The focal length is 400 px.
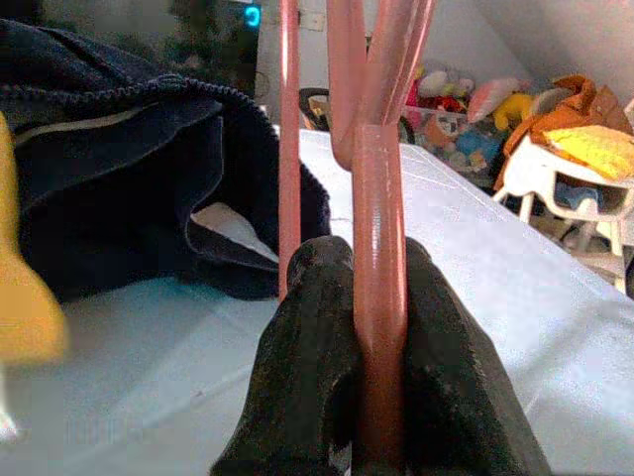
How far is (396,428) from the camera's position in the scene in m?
0.062

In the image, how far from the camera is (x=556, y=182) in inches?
47.78

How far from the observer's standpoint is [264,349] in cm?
6.3

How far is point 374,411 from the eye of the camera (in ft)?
0.201

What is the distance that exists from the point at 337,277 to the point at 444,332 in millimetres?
20

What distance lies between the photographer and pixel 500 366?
62 mm

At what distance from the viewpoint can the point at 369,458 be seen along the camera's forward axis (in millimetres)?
61

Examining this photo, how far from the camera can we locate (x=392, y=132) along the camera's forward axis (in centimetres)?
6.9

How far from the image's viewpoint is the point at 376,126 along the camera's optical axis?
69 millimetres

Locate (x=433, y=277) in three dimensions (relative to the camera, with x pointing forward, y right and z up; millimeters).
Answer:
(74, 22, -8)

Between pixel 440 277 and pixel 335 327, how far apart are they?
0.025m

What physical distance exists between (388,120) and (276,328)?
0.040 m

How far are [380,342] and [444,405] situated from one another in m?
0.012

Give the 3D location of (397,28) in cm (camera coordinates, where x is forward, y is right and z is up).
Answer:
(6.0, 1.2, 3.1)

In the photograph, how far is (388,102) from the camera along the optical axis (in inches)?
2.63

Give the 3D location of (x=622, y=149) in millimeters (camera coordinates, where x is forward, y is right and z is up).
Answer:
(1061, 811, 218)

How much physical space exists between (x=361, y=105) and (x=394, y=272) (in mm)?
29

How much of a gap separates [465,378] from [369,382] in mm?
14
